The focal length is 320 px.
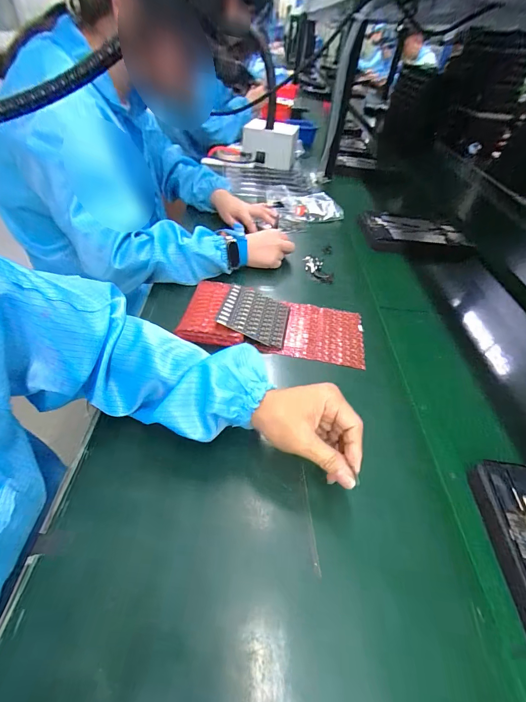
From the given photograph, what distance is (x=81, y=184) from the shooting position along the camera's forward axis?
531 mm

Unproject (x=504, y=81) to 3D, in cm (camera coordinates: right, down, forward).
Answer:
(111.1, -123.8, 147.6)

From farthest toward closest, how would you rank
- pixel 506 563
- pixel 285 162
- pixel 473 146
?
1. pixel 473 146
2. pixel 285 162
3. pixel 506 563

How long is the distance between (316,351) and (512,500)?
0.268 metres

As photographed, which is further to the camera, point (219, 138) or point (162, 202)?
point (219, 138)

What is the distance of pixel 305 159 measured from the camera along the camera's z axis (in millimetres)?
1207

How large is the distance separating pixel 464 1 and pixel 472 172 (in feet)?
3.652

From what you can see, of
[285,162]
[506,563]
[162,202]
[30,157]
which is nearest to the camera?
[506,563]

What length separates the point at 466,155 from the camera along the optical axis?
5.034ft

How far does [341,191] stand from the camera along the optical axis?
115.7cm

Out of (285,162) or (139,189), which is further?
(285,162)

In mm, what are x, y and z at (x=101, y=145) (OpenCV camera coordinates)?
(-262, -334, 524)

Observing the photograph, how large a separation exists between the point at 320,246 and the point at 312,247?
0.052 ft

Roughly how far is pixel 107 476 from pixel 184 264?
0.350 meters

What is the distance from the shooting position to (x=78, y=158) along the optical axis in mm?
515

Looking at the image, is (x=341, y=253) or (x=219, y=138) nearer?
(x=341, y=253)

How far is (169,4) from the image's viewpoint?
0.543 metres

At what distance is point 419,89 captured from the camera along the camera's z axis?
189.1 centimetres

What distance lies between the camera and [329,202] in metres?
0.824

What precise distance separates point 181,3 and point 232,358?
0.656 m

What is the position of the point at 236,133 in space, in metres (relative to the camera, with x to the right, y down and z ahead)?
(-0.097, -0.823, 1.214)

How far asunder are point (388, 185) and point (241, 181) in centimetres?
53.4

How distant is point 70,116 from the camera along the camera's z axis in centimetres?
48.9
